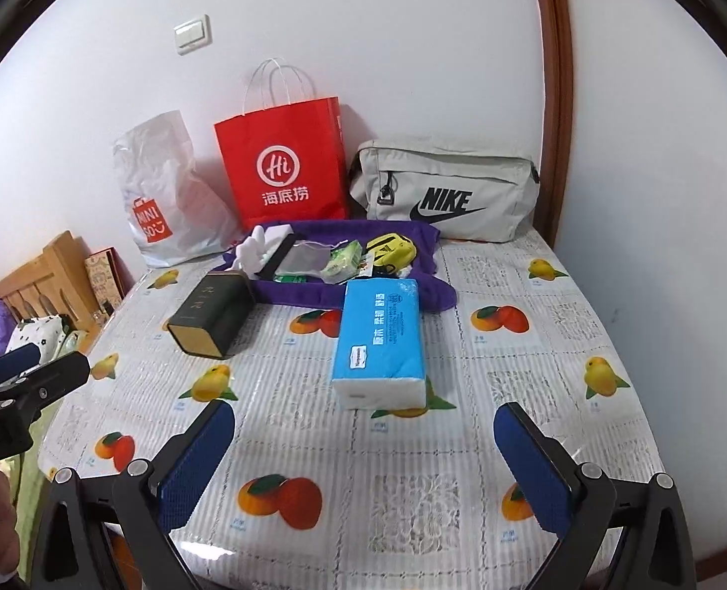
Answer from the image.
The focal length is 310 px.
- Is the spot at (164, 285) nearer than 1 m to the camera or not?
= Yep.
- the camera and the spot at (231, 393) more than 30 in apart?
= Nope.
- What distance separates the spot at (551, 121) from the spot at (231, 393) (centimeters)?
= 81.5
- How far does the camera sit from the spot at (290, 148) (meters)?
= 0.517
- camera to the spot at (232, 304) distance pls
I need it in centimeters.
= 39.3
